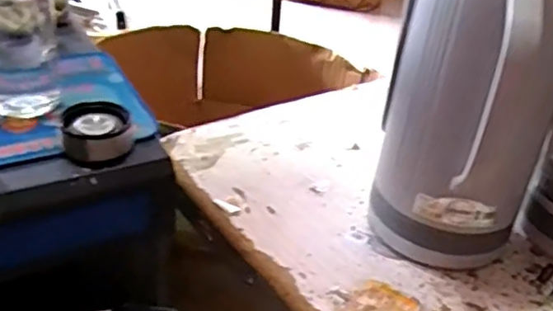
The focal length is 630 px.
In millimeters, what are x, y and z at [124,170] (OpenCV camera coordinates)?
(-152, 15, 639)

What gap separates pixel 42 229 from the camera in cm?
61.8

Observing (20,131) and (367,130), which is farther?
(367,130)

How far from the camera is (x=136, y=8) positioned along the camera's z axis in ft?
5.917

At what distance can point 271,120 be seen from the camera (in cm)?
87.2

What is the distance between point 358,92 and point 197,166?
1.023 ft

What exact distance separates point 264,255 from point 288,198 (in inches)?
4.17

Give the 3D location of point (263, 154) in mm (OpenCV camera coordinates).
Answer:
(-17, -1, 809)

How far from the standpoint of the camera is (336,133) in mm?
856

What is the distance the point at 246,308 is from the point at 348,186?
46.6 centimetres

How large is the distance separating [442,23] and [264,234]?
0.285 m

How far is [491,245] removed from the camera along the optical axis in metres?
0.670

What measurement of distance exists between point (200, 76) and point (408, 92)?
1.023 metres

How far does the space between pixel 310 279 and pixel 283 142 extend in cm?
25.2

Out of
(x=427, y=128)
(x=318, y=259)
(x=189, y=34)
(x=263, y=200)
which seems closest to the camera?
(x=427, y=128)

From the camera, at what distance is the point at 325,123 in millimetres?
877

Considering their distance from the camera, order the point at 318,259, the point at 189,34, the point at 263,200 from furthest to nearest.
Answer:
1. the point at 189,34
2. the point at 263,200
3. the point at 318,259

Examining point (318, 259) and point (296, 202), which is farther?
point (296, 202)

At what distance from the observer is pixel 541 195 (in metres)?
0.678

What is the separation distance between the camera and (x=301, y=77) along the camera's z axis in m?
1.614

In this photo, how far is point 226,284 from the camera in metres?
1.102

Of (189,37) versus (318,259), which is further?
(189,37)

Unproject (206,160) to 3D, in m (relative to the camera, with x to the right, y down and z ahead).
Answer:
(-0.086, 0.006, 0.782)
